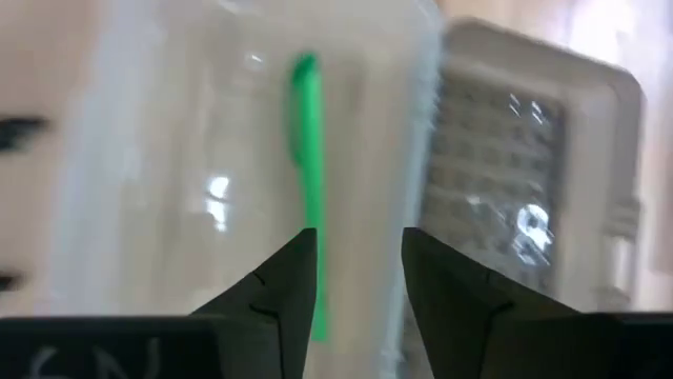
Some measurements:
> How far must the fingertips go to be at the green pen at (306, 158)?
0.069m.
